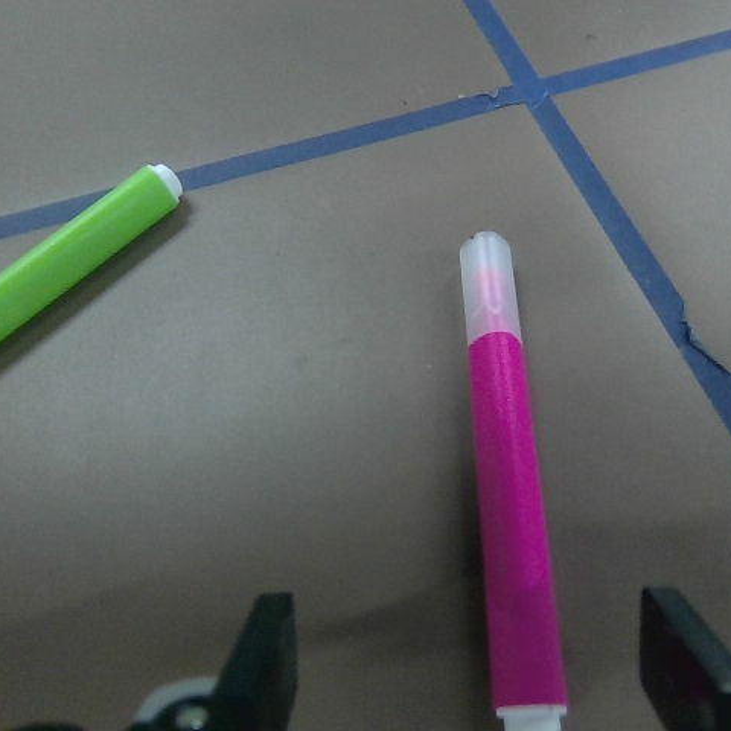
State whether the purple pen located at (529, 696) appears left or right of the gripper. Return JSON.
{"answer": "right"}
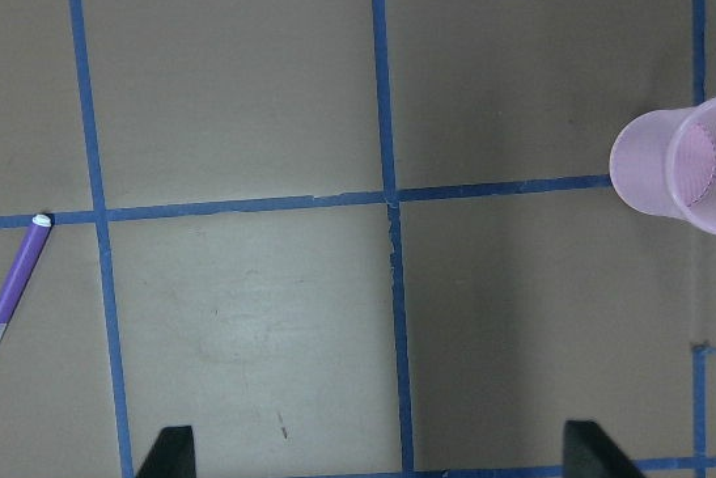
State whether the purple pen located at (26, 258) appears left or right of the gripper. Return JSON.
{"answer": "left"}
